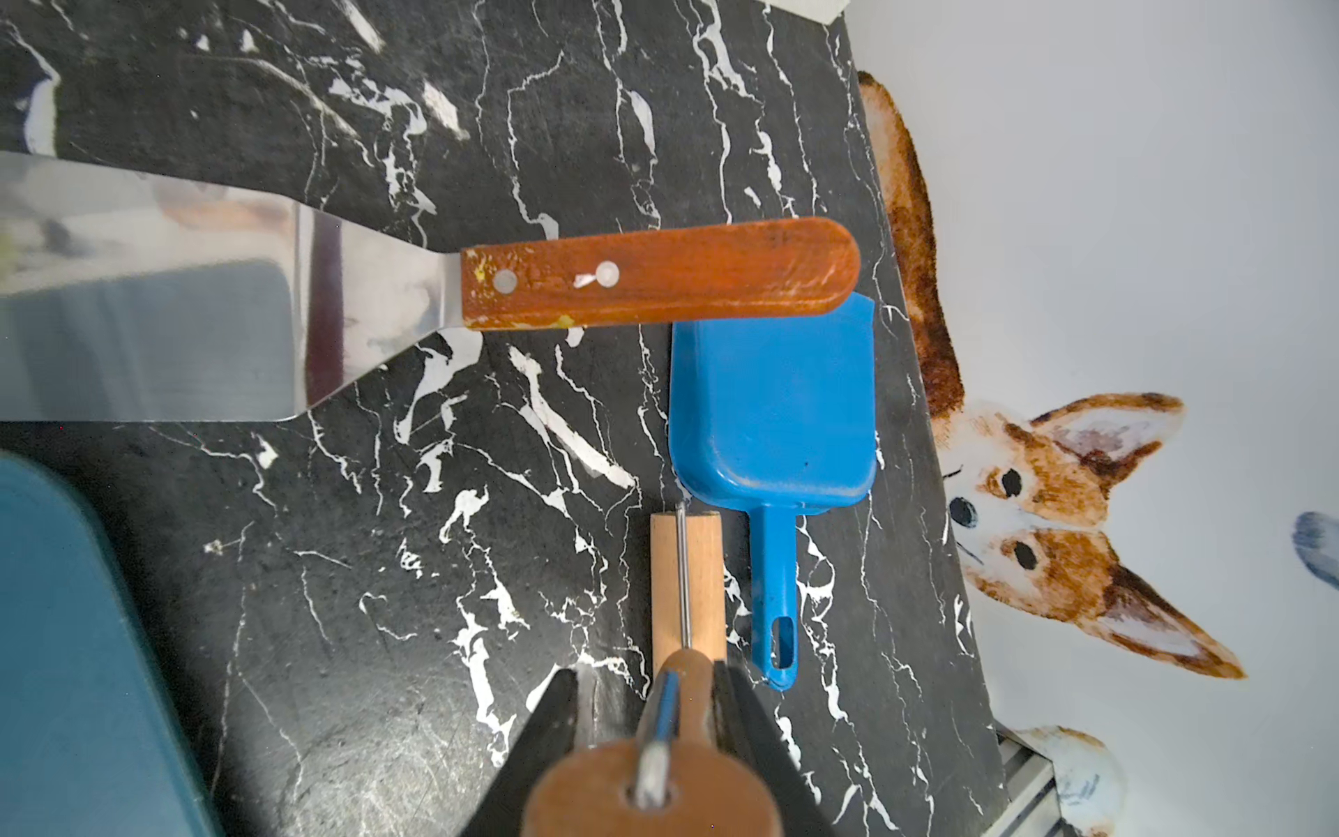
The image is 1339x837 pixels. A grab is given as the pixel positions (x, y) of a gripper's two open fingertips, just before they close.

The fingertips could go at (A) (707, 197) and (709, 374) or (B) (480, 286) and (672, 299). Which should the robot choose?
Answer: A

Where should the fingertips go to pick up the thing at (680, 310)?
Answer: [[631, 218], [633, 366]]

